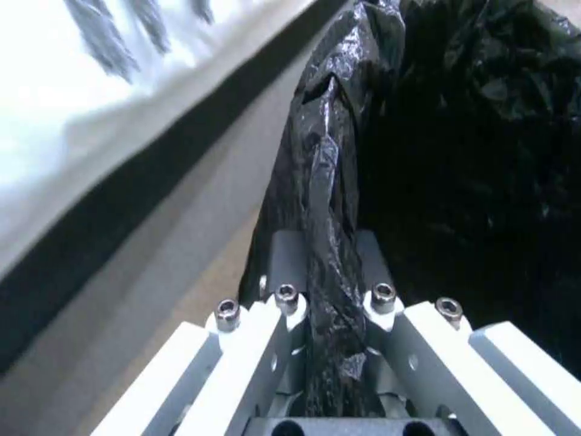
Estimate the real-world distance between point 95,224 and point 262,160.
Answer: around 27.1 cm
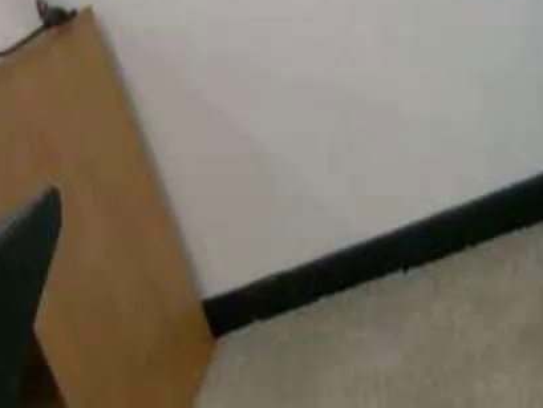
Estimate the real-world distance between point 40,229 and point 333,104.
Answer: around 80.2 cm
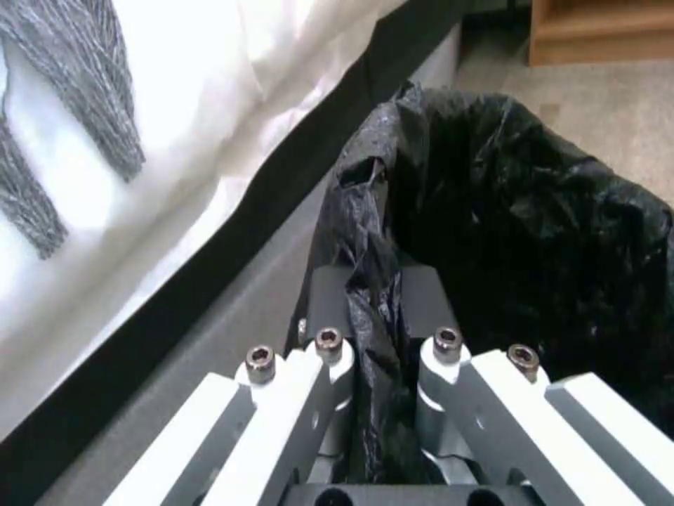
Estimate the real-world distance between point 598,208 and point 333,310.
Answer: around 15.7 cm
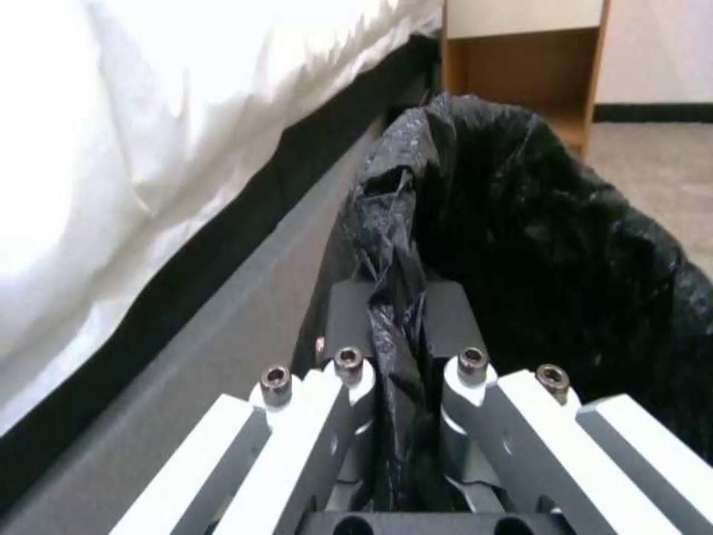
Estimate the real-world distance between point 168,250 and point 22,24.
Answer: around 16.9 cm
